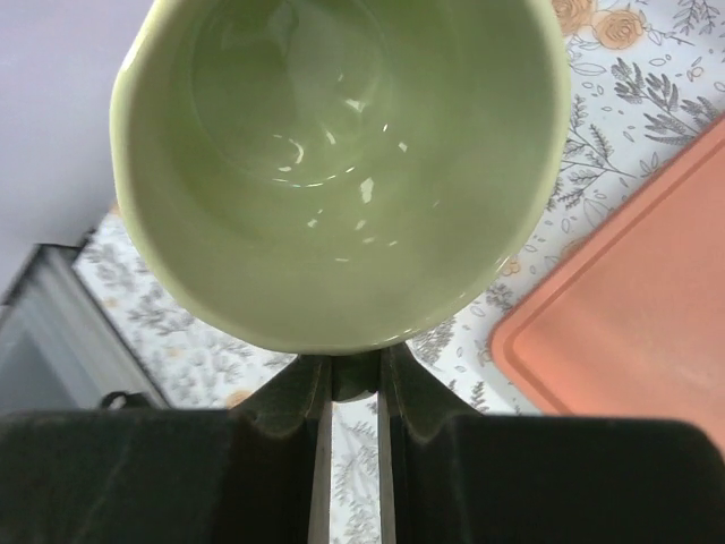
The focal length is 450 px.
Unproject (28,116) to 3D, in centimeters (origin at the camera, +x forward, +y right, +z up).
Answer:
(39.1, -29.7, 14.3)

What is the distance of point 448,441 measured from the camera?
0.127ft

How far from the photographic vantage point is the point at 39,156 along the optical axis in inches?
16.62

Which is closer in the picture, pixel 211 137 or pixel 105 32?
pixel 211 137

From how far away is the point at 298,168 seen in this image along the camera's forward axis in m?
0.152

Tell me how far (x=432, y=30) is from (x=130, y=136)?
0.285 ft

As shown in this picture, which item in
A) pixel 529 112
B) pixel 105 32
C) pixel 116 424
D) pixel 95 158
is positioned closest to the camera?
pixel 116 424

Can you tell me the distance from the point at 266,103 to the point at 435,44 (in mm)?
57

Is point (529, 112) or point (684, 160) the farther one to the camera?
point (684, 160)

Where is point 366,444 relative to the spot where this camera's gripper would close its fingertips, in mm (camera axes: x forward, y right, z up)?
(198, 4, -112)

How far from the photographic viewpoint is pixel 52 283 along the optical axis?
1.620 feet

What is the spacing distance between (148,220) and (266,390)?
0.041 m

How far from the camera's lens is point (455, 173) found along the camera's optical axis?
125mm

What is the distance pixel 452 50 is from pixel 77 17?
39.1cm

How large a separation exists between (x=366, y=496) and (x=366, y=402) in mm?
73

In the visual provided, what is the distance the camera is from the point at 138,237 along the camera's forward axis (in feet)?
0.272

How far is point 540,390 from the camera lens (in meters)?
0.277

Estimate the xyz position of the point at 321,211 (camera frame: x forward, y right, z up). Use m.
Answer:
(0.144, -0.013, 0.021)

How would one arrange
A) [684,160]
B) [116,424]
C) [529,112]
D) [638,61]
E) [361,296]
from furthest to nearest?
[638,61] > [684,160] > [361,296] > [529,112] > [116,424]

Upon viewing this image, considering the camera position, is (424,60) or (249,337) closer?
(249,337)

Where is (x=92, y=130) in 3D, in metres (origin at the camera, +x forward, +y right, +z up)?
(0.440, -0.271, 0.146)

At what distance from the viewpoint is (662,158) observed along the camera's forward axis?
11.17 inches

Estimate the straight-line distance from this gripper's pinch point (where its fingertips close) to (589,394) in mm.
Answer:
201

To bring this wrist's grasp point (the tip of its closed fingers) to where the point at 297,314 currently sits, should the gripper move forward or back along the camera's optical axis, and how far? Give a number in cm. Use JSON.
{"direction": "back", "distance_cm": 3.8}

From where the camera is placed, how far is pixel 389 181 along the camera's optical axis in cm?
14.3

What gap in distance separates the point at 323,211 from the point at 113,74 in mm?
391

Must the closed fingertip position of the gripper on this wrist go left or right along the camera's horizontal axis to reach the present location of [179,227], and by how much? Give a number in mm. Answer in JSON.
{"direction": "left", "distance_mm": 41}
